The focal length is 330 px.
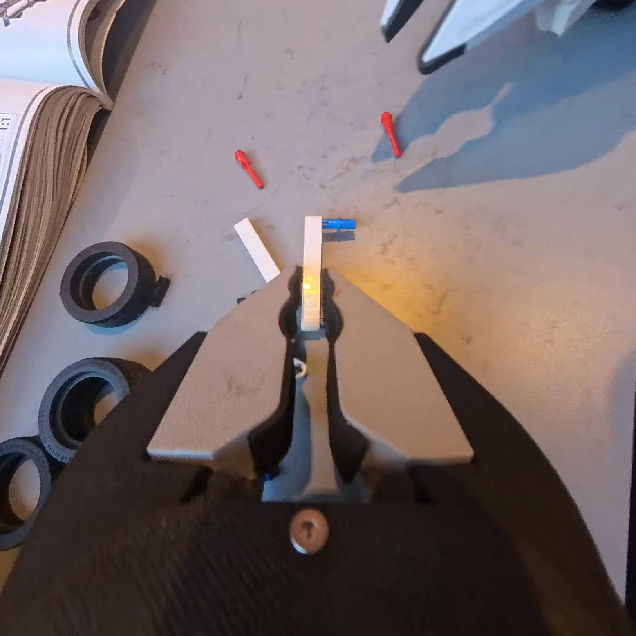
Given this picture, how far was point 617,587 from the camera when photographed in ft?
0.394

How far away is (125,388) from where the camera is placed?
0.136 metres

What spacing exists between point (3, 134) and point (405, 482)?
0.237 meters

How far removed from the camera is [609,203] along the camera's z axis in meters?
0.150

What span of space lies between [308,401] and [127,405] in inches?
3.34

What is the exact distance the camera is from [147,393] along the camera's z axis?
77mm

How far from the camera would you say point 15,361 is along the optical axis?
0.556 ft

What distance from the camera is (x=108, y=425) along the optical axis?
7.0 centimetres

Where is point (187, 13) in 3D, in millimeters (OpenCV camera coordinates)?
(-90, -208, 213)

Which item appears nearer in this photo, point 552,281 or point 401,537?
point 401,537

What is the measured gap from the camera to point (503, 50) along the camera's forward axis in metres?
0.175

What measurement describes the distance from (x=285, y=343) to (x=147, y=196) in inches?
5.83

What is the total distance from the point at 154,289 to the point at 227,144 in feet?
0.305

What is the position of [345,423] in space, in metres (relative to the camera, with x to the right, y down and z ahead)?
(0.006, 0.022, 0.071)

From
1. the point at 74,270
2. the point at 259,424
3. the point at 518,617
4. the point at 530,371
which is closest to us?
the point at 518,617

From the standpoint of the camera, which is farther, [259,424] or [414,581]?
[259,424]

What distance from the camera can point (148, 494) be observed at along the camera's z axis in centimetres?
5.9

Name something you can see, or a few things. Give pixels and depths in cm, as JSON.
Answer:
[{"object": "white beam", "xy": [312, 261], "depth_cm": 14.9}, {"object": "open instruction booklet", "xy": [5, 36], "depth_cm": 17.9}, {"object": "blue pin", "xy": [339, 223], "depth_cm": 15.3}]
